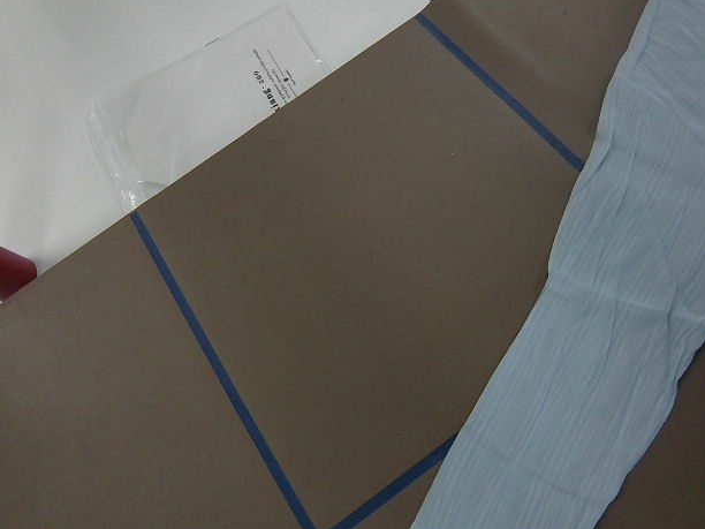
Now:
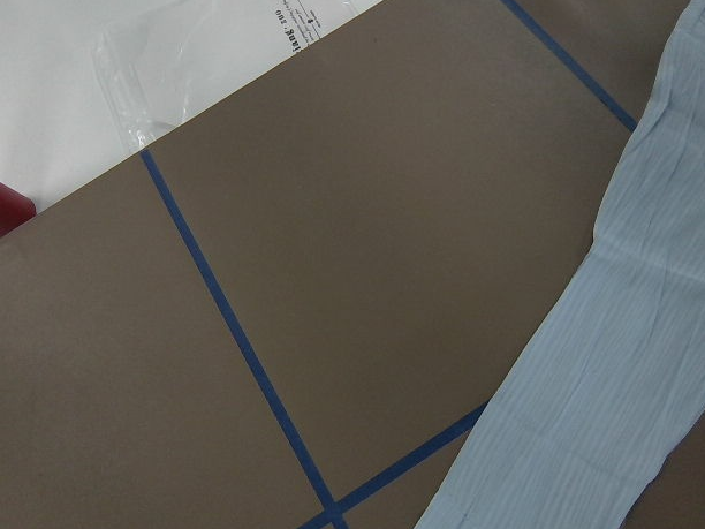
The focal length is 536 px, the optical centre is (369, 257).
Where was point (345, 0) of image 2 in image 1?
[317, 58]
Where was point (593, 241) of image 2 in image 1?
[548, 276]
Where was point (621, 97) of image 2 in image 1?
[568, 140]
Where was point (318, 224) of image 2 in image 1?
[295, 273]
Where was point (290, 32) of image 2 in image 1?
[268, 91]
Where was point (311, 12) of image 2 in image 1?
[286, 71]
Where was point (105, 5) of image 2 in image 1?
[96, 74]
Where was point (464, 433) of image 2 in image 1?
[438, 464]
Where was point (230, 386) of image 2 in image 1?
[219, 431]
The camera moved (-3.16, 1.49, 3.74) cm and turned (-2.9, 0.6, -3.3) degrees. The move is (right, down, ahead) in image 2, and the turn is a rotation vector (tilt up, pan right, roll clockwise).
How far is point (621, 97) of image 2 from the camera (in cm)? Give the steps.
Match in image 1: (568, 140)
Lens distortion: small
With the camera's turn undone = (568, 140) rotated by (2.9, -0.6, 3.3) degrees = (571, 123)
Shift in x = 571 - 621 = -50 px
Pixels from centre = 571 - 369 = 202 px
Depth = (focal length * move right - pixels from centre * move ahead) / shift = (536 * (-3.16) - 202 * 3.74) / (-50) = (-1693.76 - 755.48) / (-50) = -2449.24 / (-50) = 49.0 cm
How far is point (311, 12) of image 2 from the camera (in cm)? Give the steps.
Match in image 1: (286, 71)
Lens distortion: small
With the camera's turn undone = (286, 71) rotated by (2.9, -0.6, 3.3) degrees = (290, 35)
Shift in y = 35 - 12 = 23 px
Pixels from centre = 35 - 257 = -222 px
Depth = (focal length * move down - pixels from centre * move ahead) / shift = (536 * 1.49 - (-222) * 3.74) / 23 = (798.64 - (-830.28)) / 23 = 1628.92 / 23 = 70.8 cm
